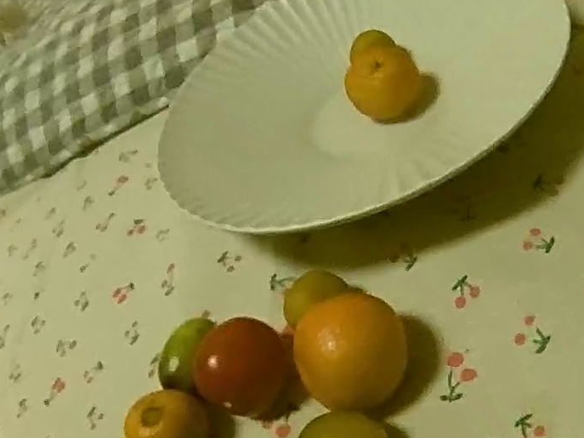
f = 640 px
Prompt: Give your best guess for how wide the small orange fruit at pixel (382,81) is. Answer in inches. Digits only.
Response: 1.4

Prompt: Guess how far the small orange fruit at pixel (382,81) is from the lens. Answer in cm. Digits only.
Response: 28.9

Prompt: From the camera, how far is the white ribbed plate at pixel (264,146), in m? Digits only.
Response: 0.321

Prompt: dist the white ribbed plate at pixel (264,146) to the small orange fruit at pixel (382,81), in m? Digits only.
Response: 0.073

